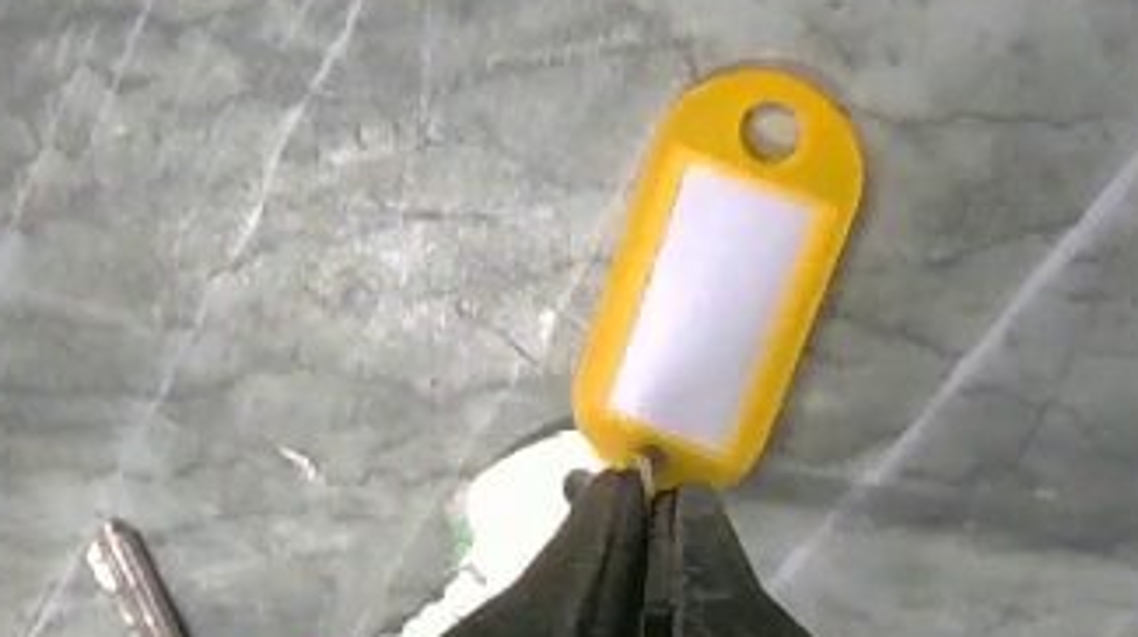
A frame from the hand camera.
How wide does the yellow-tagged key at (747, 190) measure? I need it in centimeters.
2.2 centimeters.
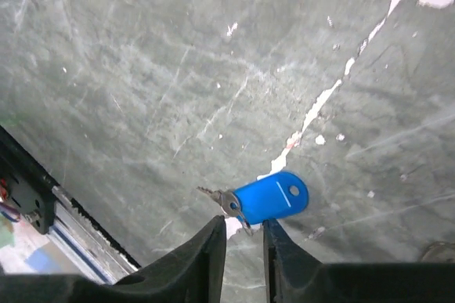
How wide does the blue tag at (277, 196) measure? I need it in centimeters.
2.2 centimeters.
